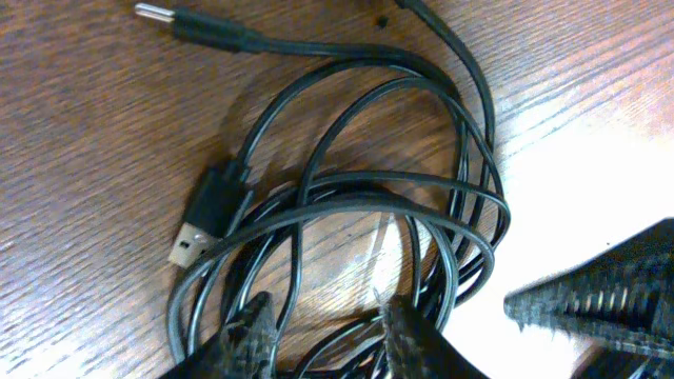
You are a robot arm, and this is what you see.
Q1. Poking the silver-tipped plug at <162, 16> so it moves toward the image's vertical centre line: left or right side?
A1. Left.

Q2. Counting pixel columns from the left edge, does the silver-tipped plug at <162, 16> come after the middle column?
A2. No.

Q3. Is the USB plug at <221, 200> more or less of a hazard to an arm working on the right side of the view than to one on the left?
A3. Less.

